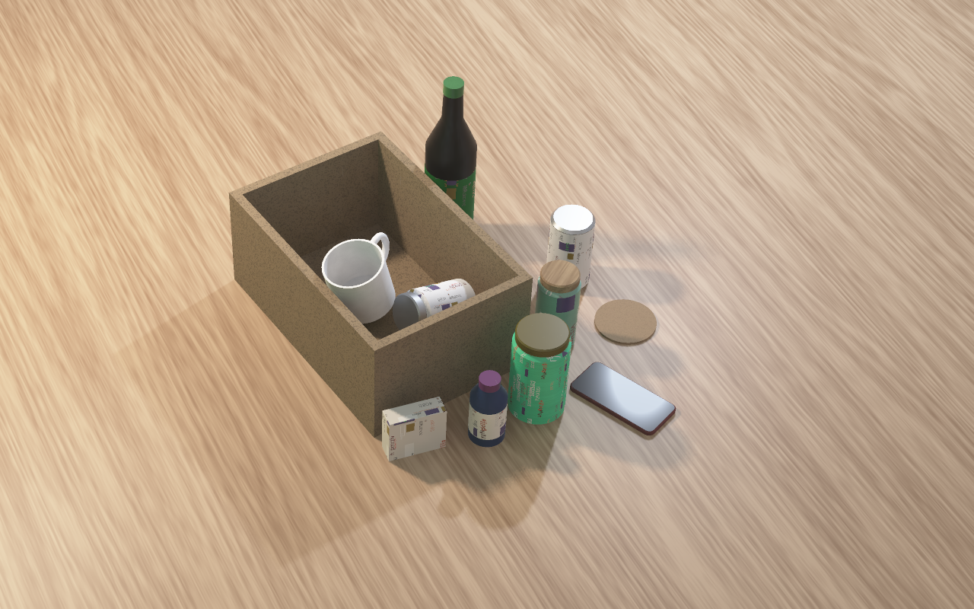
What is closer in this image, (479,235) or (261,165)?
(479,235)

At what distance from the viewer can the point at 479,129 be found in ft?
10.310

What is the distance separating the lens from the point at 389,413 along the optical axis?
2.577 metres

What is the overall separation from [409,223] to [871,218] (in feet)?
2.427

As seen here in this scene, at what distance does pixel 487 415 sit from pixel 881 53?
1.173 meters

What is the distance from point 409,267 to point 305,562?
1.894 feet

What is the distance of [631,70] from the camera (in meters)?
3.276

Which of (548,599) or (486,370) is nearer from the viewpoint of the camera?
(548,599)

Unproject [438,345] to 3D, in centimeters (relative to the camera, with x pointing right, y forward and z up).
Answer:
(-6.6, 260.4, -5.5)

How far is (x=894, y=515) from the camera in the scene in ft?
8.474

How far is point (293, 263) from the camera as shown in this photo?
2.642m

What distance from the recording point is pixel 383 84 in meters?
3.216

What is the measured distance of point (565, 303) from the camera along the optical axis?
270.3 cm

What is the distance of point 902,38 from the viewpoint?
11.085ft

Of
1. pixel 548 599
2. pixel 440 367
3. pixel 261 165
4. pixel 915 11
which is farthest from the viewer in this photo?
pixel 915 11

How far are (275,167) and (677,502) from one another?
2.936ft

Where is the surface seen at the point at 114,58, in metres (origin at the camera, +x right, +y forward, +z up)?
(-0.628, 3.235, 0.414)
